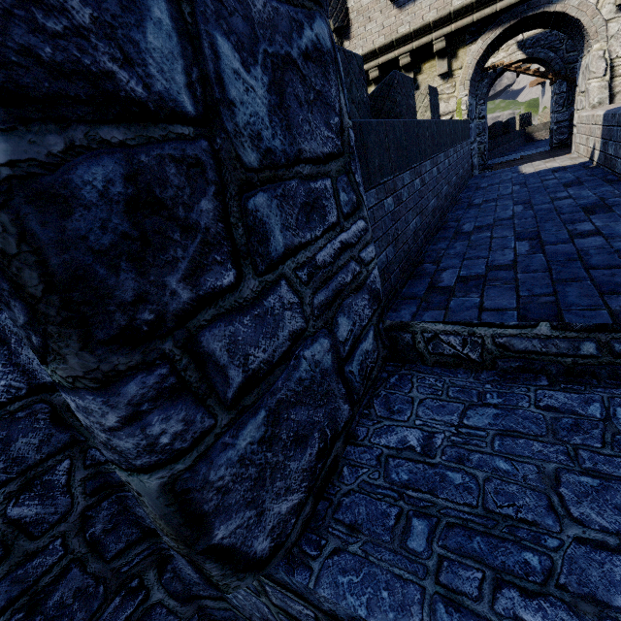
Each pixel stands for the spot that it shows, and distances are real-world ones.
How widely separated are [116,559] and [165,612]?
0.84 metres

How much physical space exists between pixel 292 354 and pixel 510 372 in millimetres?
1928

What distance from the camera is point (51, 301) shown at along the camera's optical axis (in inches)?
34.4

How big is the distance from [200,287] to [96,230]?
39cm

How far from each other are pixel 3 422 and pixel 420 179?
16.1 feet

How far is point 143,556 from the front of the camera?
8.38ft

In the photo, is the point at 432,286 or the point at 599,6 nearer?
the point at 432,286

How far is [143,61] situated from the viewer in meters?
1.02

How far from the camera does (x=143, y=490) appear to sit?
1199 millimetres

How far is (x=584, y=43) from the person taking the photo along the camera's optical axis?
8.38m

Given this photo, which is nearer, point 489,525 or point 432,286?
point 489,525

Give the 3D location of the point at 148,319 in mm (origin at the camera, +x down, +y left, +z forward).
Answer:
(31, 538, 1034)

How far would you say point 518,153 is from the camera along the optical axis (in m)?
17.1

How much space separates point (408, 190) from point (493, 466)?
10.2 ft

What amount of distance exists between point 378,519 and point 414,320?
1574mm

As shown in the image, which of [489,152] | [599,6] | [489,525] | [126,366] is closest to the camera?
[126,366]

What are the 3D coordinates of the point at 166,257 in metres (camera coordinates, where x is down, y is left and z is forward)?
(-0.19, 0.50, 1.09)

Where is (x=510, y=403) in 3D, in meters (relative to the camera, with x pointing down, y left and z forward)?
(0.67, -1.46, 2.26)

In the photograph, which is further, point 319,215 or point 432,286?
point 432,286

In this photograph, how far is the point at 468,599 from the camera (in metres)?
1.39

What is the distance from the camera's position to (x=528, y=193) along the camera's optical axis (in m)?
6.06

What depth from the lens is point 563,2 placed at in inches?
305

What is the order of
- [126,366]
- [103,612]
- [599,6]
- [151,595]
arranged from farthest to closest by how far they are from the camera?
1. [599,6]
2. [151,595]
3. [103,612]
4. [126,366]
